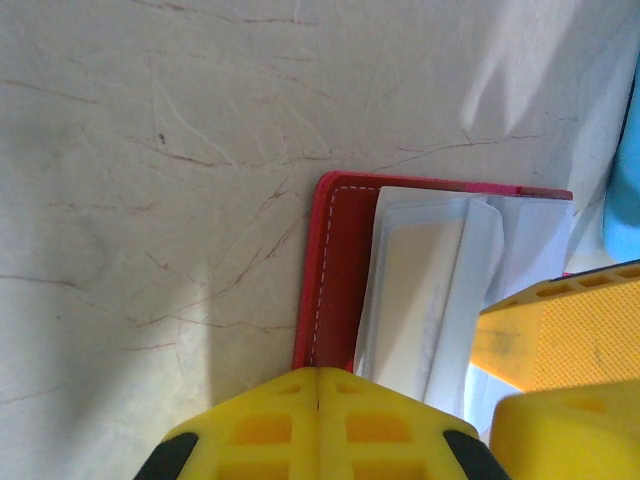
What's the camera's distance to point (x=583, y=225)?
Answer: 22.5 centimetres, roughly.
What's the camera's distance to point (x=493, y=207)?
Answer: 13.5 centimetres, roughly.
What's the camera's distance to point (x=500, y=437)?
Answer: 7.0 centimetres, roughly.
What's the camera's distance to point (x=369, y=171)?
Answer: 9.6 centimetres, roughly.
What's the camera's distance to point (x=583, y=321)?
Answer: 11.1 centimetres, roughly.
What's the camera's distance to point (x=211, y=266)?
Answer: 7.3 centimetres, roughly.
